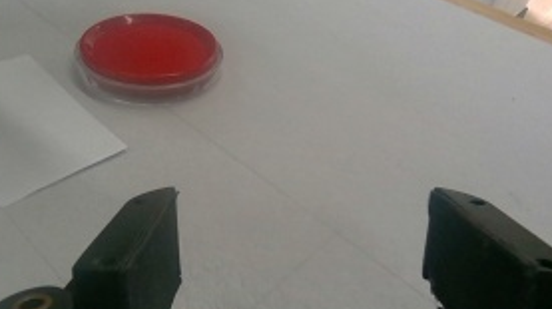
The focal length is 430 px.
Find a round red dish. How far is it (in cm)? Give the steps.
Position in the image: (148, 54)
Edges: (78, 56), (220, 56)
Size in the image = 220 - 78 = 142 px
True size ≈ 7.4 cm
Distance = focal length × true size / size in the image = 430 × 7.4 / 142 = 22.4 cm
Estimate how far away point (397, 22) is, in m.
0.337
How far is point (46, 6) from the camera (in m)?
0.289
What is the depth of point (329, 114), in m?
0.238
